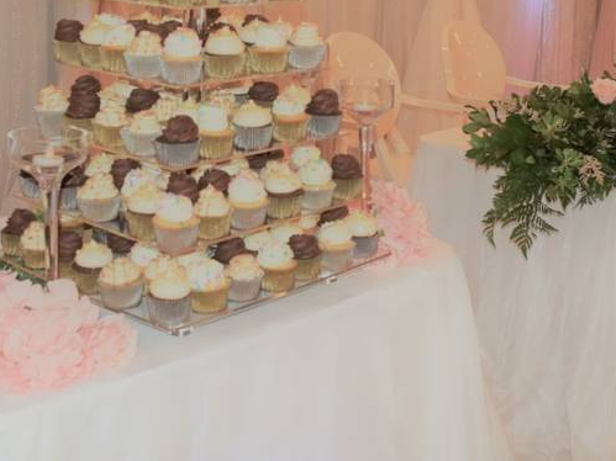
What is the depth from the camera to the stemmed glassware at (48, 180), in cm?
178.2
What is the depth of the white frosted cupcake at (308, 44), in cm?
210.0
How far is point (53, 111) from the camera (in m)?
2.074
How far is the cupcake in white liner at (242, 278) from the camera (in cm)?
188.1
